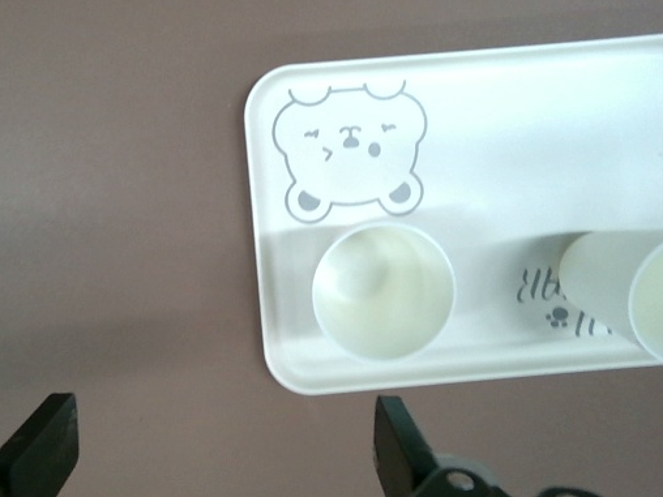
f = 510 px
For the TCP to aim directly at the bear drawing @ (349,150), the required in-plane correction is 0.072 m to the right and 0.101 m up.
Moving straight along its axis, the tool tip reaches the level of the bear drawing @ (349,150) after 0.185 m.
